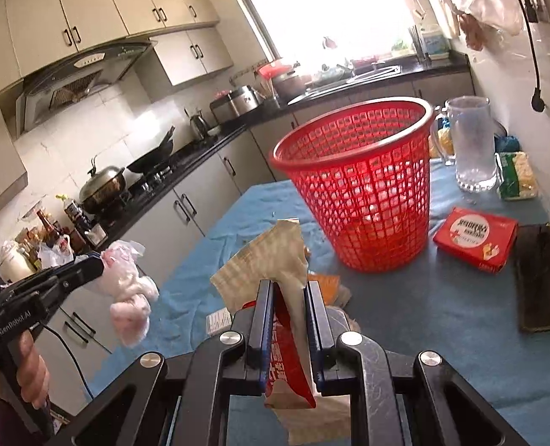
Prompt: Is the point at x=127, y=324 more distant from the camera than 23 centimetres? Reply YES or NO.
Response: NO

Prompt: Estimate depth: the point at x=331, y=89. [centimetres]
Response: Approximately 139 centimetres.

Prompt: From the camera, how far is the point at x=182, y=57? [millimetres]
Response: It's 1494 millimetres away.

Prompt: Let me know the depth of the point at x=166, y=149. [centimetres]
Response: I'd say 133 centimetres.

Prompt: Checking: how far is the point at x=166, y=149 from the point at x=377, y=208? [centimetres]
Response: The distance is about 136 centimetres.

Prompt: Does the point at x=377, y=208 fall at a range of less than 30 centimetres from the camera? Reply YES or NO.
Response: YES

